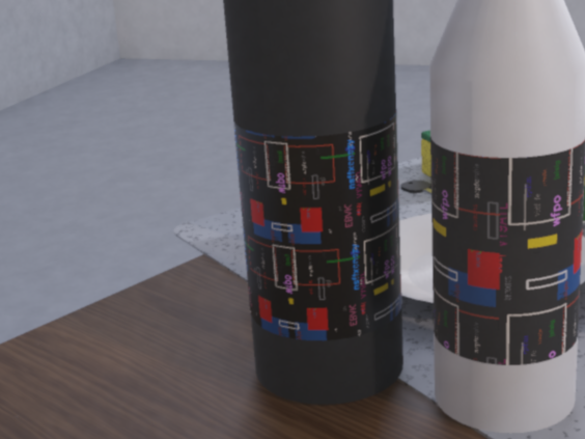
1. Estimate the distance between the camera and the key seen at (416, 187). A rough figure will do.
The z-distance from the camera to the key seen at (416, 187) is 86 cm.
2. The point at (305, 349) closer than 100 cm to the lens?
yes
3. Please report the distance between the lens and the point at (541, 346). A rough figure will do.
The point at (541, 346) appears at a camera distance of 50 cm.
4. What distance separates the point at (250, 201) from the camera? A rough figure will do.
The point at (250, 201) has a depth from the camera of 53 cm.
5. Estimate the distance between the camera and the point at (324, 289). A rough figure will do.
From where the picture was taken, the point at (324, 289) is about 53 cm away.
6. Could you estimate how far the point at (316, 76) is from the camera? A rough figure will do.
Seen from the camera, the point at (316, 76) lies at a depth of 49 cm.
7. what is distance of the point at (430, 246) to the camera
A rough figure will do.
Relative to the camera, the point at (430, 246) sits at a depth of 73 cm.
